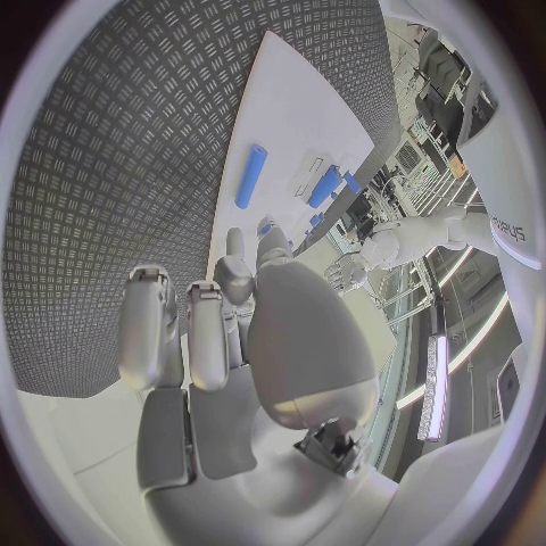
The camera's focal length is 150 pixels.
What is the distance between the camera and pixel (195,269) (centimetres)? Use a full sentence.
The estimated depth of pixel (195,269) from the camera is 20.5 cm.

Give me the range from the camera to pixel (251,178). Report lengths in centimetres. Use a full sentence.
The depth of pixel (251,178) is 12.4 cm.

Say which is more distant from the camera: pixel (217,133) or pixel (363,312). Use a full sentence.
Measured from the camera, the farther of pixel (217,133) and pixel (363,312) is pixel (363,312).

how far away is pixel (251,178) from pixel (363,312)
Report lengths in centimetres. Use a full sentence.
The distance of pixel (363,312) from pixel (251,178) is about 144.9 cm.

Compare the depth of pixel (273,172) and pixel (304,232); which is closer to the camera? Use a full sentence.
Of pixel (273,172) and pixel (304,232), the one in front from the camera's view is pixel (273,172).

